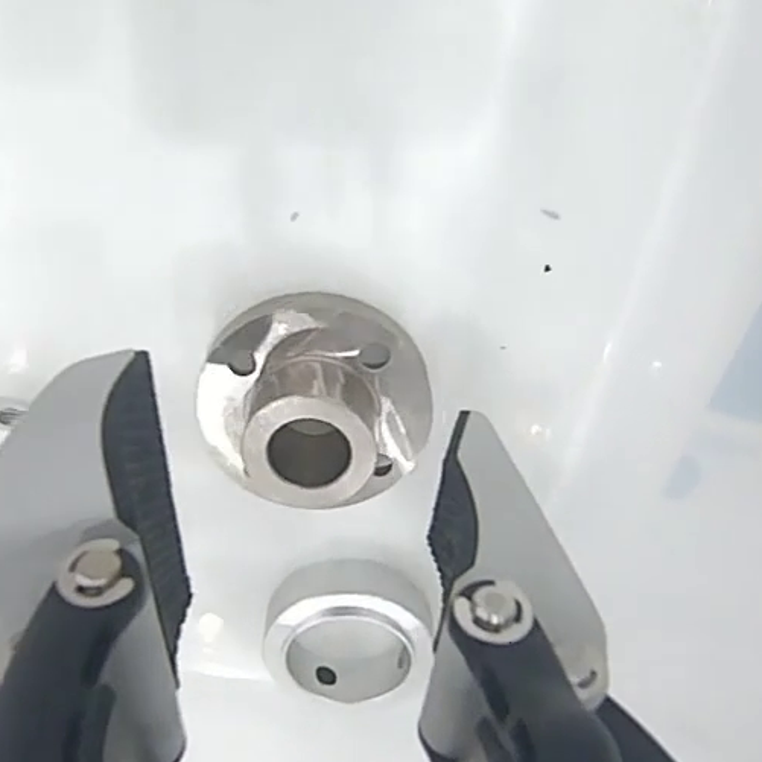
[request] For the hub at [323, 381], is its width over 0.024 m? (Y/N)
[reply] Y
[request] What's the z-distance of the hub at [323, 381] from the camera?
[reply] 0.155 m
